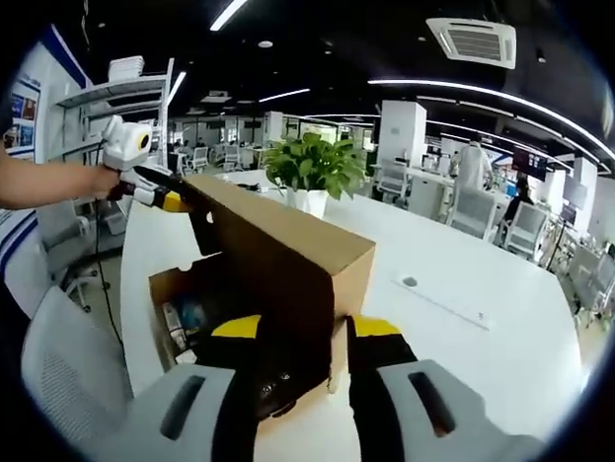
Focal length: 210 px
The distance between the lens and point (463,100) is 2996 millimeters.
Point (373,238) lies at roughly 683 millimeters from the camera.
The direct distance between point (404,285) and the potted plant at (314,165) works out to 464 millimeters.
Point (133,237) has a depth from the camera of 557 millimeters.
The potted plant at (314,165) is more remote from the camera than the box at (166,288) by 367 millimeters.
Measured from the camera, point (194,140) sits behind point (414,194) by 2843 millimeters.
The distance between the camera and point (418,201) comes out to 2824 millimeters.
